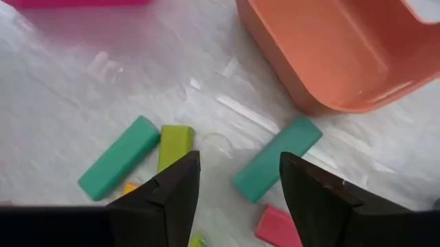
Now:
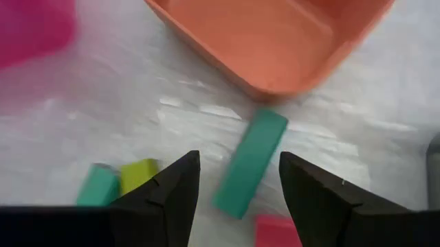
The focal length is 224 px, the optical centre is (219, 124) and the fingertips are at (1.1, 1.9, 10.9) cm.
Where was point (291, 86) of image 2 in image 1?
[335, 104]
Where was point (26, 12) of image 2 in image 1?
out of view
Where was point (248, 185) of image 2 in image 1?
[268, 178]
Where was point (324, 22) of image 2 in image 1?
[385, 63]
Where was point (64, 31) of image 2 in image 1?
out of view
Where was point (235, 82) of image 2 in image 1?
[285, 84]
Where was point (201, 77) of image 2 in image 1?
[254, 70]
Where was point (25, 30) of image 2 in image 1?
out of view
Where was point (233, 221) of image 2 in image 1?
[247, 203]
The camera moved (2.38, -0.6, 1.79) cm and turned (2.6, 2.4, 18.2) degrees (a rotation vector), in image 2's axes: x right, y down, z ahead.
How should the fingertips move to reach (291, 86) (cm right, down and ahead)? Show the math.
Match in image 1: (335, 104)
Lens distortion: small
Without the rotation = (335, 104) rotated by (-2.6, -2.4, -18.2) degrees = (313, 82)
Parallax in x = 313 - 291 = 22 px
Pixels from centre = 313 - 219 = 94 px
Depth = (focal length · move right - pixels from centre · move ahead) / parallax = (224 · 2.38 - 94 · 1.79) / 22 = (533.12 - 168.26) / 22 = 364.86 / 22 = 16.6 cm
Right of the camera = (x - centre x) · depth / focal length = (291 - 219) · 16.6 / 224 = 5.3 cm
Down from the camera = (y - centre y) · depth / focal length = (86 - 124) · 16.6 / 224 = -2.8 cm
Offset = (right, down, depth) - fingertips = (5.3, -2.8, 16.6) - (1.1, 1.9, 10.9) = (4.2, -4.7, 5.7) cm
Would the fingertips close on that exact spot? no
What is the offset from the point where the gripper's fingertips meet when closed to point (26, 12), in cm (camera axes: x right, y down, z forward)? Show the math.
Match in image 1: out of view, so can't triangulate
Estimated depth ≈ 16.4 cm
Right of the camera ≈ -14.4 cm
Down from the camera ≈ -8.3 cm
Offset = (right, down, depth) - fingertips = (-14.4, -8.3, 16.4) - (1.1, 1.9, 10.9) = (-15.5, -10.2, 5.5) cm
Would the fingertips close on that exact spot? no
